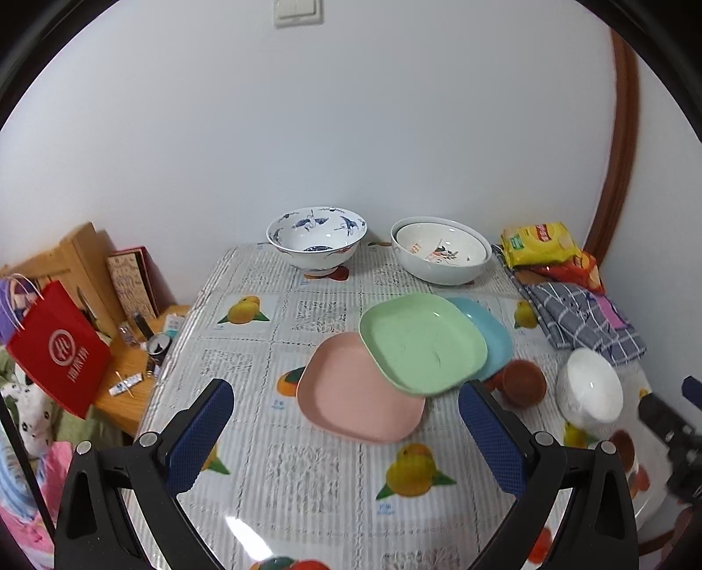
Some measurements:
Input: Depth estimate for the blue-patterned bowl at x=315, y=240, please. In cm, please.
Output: The depth is 53.9 centimetres.
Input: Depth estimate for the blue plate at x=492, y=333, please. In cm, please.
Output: The depth is 36.0 centimetres.
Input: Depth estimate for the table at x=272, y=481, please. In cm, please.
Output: The depth is 23.2 centimetres.
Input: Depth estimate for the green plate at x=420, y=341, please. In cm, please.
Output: The depth is 33.2 centimetres.
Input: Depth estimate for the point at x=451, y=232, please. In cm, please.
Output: The depth is 52.9 centimetres.
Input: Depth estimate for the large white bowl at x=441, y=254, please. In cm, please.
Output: The depth is 52.9 centimetres.
